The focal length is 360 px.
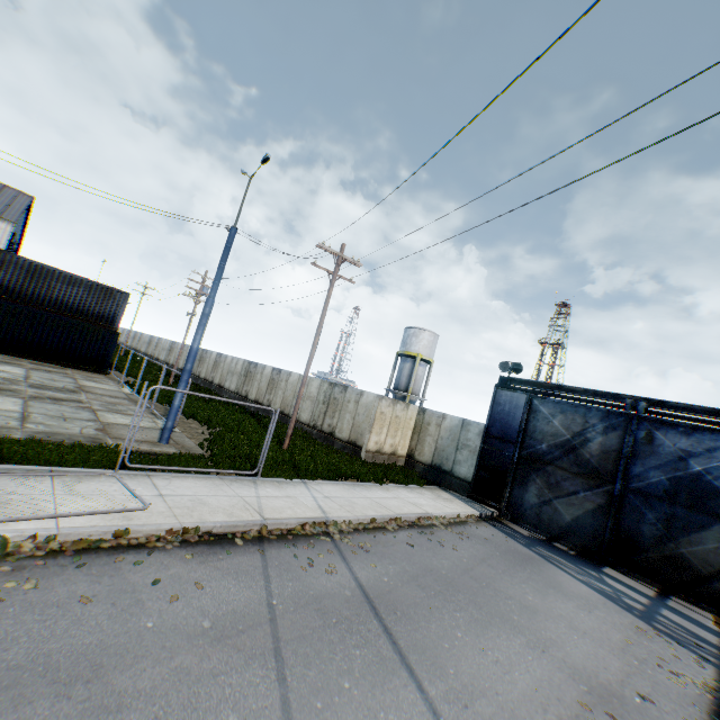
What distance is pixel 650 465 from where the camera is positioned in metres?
12.9

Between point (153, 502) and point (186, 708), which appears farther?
point (153, 502)

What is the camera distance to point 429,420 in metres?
19.8

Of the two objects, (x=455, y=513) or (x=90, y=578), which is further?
(x=455, y=513)

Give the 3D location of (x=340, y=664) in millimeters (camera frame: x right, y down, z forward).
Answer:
(-261, 4028, 4766)

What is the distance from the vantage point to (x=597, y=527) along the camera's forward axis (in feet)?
44.4

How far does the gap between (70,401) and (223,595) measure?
12917 millimetres

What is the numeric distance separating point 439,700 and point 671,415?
1317 cm

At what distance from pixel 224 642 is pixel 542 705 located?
4.49 m

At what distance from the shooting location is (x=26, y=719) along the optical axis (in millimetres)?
3127

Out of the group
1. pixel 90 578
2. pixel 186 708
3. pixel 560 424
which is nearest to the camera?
pixel 186 708

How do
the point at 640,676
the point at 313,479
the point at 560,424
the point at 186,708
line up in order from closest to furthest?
the point at 186,708, the point at 640,676, the point at 313,479, the point at 560,424

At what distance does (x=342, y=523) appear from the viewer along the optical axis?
9.61 metres

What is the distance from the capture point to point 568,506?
14.3m

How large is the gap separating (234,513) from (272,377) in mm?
18672

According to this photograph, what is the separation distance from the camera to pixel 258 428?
18469 mm

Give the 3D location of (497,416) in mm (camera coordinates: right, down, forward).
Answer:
(6580, 2712, 17188)

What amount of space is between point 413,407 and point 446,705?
52.1ft

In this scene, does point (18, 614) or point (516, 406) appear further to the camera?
point (516, 406)

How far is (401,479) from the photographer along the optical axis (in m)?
16.5

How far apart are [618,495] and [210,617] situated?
568 inches

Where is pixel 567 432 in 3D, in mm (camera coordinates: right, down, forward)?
(8648, 3023, 15000)

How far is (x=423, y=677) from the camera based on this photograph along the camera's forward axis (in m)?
4.95
